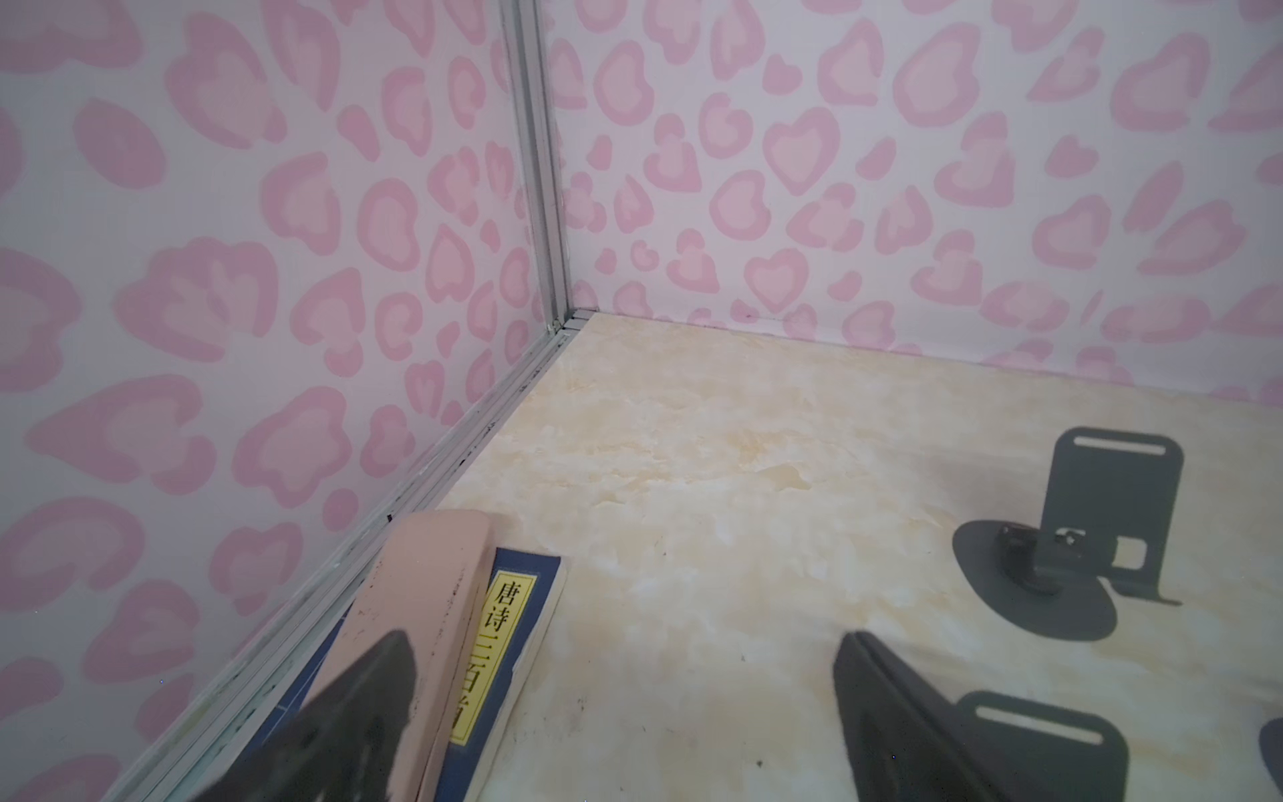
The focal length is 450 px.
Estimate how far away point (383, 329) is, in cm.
40.2
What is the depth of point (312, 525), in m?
0.366
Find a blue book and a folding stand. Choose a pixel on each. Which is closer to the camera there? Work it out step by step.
Blue book: pixel (528, 577), depth ≈ 29.4 cm
Folding stand: pixel (1120, 474), depth ≈ 23.8 cm
Comparison: 23.8 < 29.4
Answer: folding stand
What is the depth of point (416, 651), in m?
0.234
